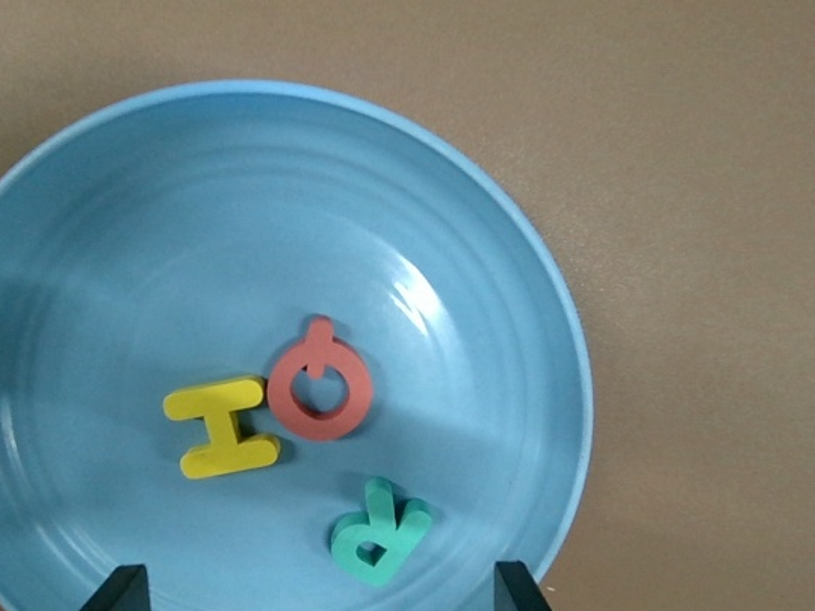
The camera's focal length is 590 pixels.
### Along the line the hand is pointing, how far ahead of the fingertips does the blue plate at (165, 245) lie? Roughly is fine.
Roughly 26 millimetres.

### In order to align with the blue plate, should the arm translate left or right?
Left.

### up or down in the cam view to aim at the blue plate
Up.

